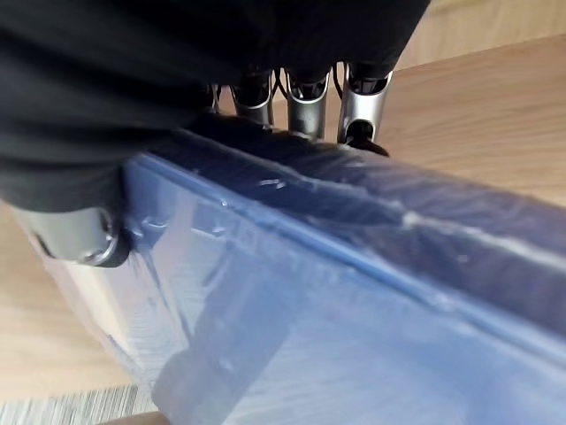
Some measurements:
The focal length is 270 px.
**Question:** Check if the point at 161,212 is closer to camera than the spot seen at 371,292.
**Answer:** No

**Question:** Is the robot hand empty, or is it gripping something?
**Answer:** It is gripping something.

**Question:** Checking: how far is the point at 250,249 from my camera right now? I need it in inches. Digits only.
**Answer:** 2.6

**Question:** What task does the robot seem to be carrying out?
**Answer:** Picking up or moving a shiny blue package

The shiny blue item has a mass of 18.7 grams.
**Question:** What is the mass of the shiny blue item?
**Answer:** 18.7 grams

**Question:** How far back from the lens is the point at 213,284? I need it in inches. Digits only.
**Answer:** 3.2

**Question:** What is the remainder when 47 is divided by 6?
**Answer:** 5

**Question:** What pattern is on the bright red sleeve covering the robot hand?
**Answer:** The covering is black, not red, and looks plain.

